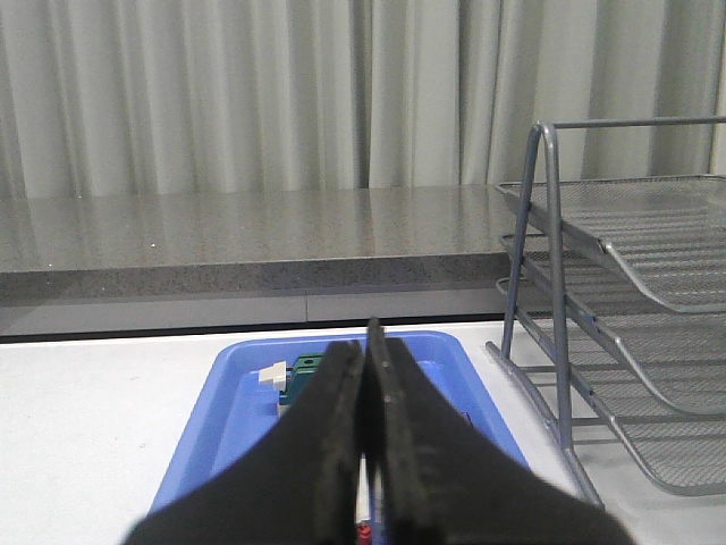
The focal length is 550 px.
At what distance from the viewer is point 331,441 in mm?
77

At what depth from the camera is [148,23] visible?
1234 mm

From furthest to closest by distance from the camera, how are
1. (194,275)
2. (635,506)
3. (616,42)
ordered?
(616,42)
(194,275)
(635,506)

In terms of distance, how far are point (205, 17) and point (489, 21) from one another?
62.8cm

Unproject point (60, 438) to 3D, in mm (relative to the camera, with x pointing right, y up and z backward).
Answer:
(-275, -174, -510)

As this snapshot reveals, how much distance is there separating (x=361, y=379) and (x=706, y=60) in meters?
1.459

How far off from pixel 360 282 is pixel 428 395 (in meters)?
0.636

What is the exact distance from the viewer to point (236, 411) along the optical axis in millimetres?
537

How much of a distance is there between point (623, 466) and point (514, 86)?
3.331 feet

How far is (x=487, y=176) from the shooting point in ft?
4.454

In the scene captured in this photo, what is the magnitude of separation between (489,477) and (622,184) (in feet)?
2.219

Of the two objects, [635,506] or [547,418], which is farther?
[547,418]

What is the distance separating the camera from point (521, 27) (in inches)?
49.66

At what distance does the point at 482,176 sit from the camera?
1.352 meters

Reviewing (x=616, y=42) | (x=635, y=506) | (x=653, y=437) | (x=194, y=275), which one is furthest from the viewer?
(x=616, y=42)

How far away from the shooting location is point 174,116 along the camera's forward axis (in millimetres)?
1302

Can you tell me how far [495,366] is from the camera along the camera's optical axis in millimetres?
619

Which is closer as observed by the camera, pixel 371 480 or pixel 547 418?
pixel 371 480

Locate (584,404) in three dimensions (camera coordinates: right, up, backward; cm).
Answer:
(19.9, -14.2, -50.5)

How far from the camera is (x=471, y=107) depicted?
1307 mm

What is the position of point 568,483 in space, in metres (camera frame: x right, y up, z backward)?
(0.158, -0.181, -0.432)

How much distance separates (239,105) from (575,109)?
0.773m

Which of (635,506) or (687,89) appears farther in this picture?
(687,89)
